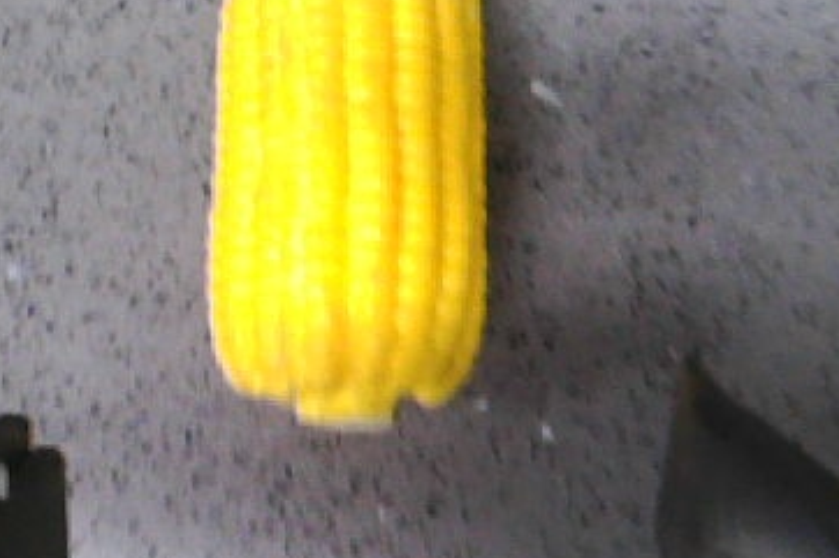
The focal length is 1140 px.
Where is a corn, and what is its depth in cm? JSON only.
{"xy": [351, 193], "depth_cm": 19.6}
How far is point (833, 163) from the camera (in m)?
0.24
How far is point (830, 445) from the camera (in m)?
0.23
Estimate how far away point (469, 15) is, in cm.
21.3
